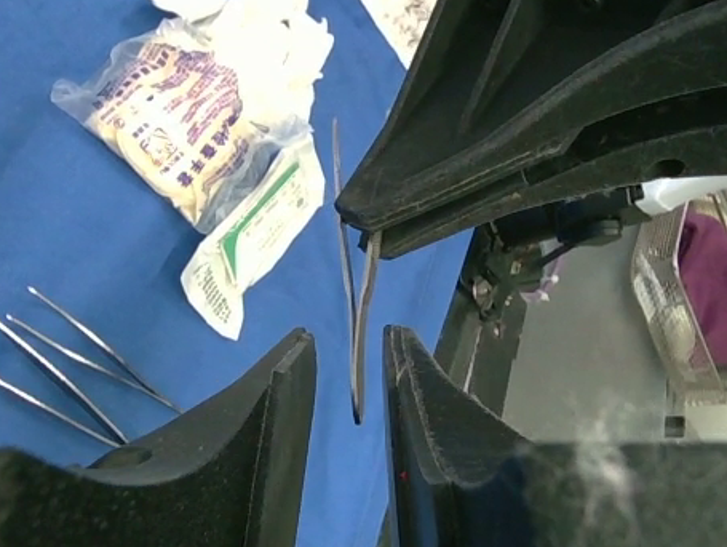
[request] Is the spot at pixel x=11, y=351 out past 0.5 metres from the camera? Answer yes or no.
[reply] No
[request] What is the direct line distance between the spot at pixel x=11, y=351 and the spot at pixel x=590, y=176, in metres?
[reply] Roughly 0.241 metres
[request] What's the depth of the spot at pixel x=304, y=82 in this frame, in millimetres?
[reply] Roughly 382 millimetres
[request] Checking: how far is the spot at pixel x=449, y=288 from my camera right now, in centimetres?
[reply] Roughly 52.3 centimetres
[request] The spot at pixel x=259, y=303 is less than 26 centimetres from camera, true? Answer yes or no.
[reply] No
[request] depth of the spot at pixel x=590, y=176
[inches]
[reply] Roughly 6.2 inches
